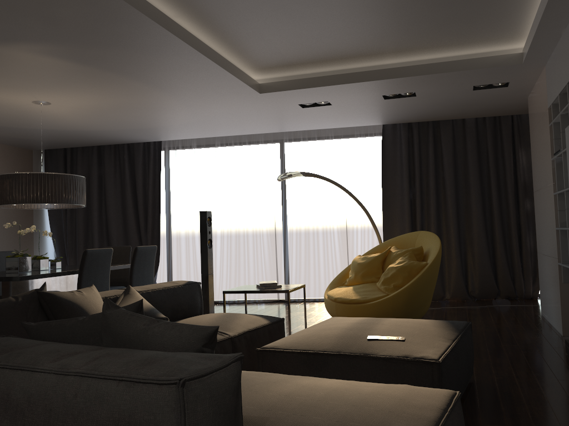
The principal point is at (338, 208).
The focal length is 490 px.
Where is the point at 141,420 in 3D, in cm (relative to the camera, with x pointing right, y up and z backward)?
(-49, -53, -121)

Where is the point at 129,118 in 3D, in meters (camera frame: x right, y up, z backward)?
(-2.53, 1.08, -5.91)

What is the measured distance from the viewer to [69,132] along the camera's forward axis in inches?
256

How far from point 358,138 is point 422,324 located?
4.62 meters

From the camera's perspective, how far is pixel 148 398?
4.00 feet

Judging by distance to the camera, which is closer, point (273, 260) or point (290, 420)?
point (290, 420)

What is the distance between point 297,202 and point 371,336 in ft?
16.0

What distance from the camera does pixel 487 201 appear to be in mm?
6790

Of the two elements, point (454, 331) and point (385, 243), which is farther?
point (385, 243)

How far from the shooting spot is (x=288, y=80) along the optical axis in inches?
198

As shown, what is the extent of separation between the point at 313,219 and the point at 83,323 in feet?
18.6

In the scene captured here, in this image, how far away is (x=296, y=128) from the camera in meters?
6.82

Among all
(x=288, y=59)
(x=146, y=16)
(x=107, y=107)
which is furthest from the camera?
(x=107, y=107)

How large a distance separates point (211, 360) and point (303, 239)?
19.8ft

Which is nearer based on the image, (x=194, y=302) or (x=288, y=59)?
(x=194, y=302)

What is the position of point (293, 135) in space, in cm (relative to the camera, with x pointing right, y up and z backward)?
(-68, 113, -751)

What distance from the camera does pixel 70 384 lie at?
4.38 feet

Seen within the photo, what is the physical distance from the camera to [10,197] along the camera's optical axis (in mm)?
4660

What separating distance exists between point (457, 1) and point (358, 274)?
115 inches

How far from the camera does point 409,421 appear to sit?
61.8 inches

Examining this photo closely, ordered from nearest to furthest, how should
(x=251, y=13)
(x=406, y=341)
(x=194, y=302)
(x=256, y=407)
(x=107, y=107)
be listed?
(x=256, y=407), (x=406, y=341), (x=251, y=13), (x=194, y=302), (x=107, y=107)

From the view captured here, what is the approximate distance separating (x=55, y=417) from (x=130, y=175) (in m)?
6.87

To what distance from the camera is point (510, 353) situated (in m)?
3.90
